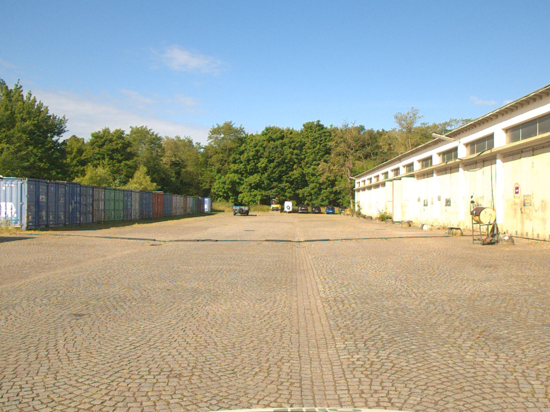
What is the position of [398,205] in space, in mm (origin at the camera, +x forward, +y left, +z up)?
(49221, -11010, 6)

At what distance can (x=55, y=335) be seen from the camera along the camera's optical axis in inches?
256

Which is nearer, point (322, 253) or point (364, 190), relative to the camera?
point (322, 253)

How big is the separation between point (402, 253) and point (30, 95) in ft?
220

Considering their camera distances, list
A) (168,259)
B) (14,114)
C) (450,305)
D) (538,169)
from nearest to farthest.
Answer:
(450,305) → (168,259) → (538,169) → (14,114)

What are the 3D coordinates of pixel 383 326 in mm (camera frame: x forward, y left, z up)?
(7219, -1410, -1498)

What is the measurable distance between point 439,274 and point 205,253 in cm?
854

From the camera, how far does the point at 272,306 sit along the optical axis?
8.62 meters

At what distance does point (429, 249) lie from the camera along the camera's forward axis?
62.9ft

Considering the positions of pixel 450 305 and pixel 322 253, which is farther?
pixel 322 253

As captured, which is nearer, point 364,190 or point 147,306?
point 147,306

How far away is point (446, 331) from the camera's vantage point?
21.8 ft

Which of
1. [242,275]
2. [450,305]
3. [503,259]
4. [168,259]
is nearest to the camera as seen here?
[450,305]

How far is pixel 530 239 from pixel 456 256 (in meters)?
8.30

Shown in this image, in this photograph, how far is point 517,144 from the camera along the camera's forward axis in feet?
76.6

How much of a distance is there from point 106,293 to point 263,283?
3125 mm

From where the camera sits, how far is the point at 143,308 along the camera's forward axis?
8.29 meters

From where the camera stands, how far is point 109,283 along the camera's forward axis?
11.0 metres

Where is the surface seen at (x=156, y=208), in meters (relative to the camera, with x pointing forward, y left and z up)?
(57.45, 12.15, -0.21)

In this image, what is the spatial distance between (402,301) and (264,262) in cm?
727

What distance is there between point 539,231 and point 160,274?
16464 millimetres

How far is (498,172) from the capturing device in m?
26.4

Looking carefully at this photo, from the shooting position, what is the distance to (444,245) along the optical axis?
67.2 feet
